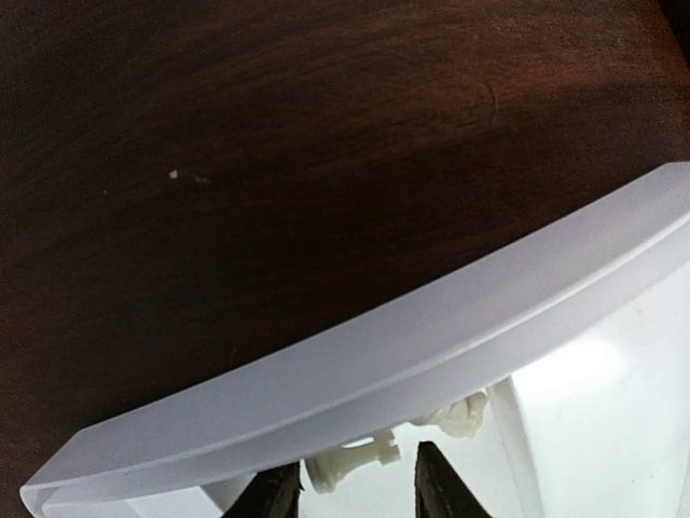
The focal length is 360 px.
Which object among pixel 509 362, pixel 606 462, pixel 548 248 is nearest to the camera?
pixel 509 362

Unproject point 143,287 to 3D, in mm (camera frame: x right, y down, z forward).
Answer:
(-67, 6, 101)

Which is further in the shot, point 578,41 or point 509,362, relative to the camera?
point 578,41

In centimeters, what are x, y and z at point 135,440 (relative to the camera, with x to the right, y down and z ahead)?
(-6.2, 4.8, 8.2)

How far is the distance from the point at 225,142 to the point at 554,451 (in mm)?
155

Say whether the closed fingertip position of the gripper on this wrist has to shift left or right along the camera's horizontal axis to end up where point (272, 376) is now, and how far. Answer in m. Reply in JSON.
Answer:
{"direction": "left", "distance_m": 0.023}

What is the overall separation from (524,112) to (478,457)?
0.114 metres

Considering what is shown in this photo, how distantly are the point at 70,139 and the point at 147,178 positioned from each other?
3.7 centimetres

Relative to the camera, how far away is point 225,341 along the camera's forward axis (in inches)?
4.14

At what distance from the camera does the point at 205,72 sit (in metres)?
0.089

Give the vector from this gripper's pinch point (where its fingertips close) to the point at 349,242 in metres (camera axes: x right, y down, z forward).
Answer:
(-0.003, -0.061, 0.007)

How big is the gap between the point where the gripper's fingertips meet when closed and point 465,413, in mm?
34

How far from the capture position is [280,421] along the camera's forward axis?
0.214 ft

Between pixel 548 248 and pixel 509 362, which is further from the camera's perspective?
pixel 548 248

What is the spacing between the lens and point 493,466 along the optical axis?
4.43 inches

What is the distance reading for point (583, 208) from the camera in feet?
0.321

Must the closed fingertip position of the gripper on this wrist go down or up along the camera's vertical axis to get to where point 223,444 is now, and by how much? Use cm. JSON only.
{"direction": "up", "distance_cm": 1.7}

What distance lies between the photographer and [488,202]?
98mm

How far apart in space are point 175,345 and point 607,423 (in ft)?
0.532

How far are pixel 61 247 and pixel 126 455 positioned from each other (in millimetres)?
75

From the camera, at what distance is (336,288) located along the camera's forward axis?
0.336 feet

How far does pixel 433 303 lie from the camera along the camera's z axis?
0.287 ft

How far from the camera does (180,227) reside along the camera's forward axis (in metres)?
0.098

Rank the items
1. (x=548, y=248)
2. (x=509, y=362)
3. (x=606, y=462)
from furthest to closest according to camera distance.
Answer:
(x=606, y=462) > (x=548, y=248) > (x=509, y=362)

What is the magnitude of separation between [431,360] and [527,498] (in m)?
0.109

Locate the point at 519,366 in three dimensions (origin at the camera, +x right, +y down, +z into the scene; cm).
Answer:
(3.2, 1.9, 6.5)

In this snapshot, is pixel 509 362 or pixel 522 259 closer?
pixel 509 362
